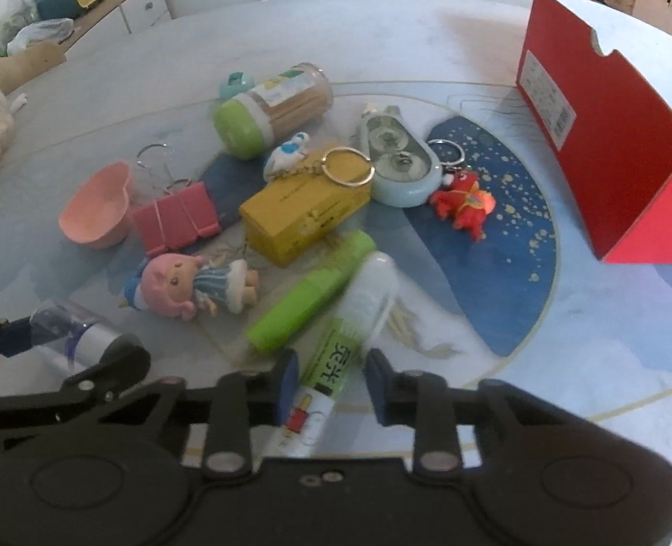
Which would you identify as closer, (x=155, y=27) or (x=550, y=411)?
(x=550, y=411)

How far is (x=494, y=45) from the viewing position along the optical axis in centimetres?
33.0

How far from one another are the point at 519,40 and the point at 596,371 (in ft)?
1.322

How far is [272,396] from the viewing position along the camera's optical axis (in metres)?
0.092

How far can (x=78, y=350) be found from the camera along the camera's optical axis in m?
0.142

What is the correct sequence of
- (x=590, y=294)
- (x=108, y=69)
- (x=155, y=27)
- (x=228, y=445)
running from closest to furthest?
(x=228, y=445)
(x=590, y=294)
(x=108, y=69)
(x=155, y=27)

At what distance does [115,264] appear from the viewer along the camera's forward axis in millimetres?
211

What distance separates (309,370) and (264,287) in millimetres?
60

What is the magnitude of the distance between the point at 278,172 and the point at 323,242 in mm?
47

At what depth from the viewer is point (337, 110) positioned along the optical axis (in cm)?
27.0

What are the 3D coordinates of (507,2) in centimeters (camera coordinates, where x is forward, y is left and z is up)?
(87.2, -58.4, 92.3)

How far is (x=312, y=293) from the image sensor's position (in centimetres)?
17.4

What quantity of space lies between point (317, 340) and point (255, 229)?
0.064 meters

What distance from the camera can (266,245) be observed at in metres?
0.188

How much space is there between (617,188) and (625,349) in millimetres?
94

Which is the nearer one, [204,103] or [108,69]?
[204,103]

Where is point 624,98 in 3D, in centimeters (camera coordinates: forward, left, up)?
(13.7, -16.1, 9.8)

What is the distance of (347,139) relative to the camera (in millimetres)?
251

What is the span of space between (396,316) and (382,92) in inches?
7.97

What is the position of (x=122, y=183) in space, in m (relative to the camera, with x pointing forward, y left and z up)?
(0.223, 0.153, 0.065)

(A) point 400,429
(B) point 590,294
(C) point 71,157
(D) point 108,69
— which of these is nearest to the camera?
(A) point 400,429

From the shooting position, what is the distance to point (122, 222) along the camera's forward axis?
0.205 m

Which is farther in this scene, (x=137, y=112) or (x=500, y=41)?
(x=500, y=41)
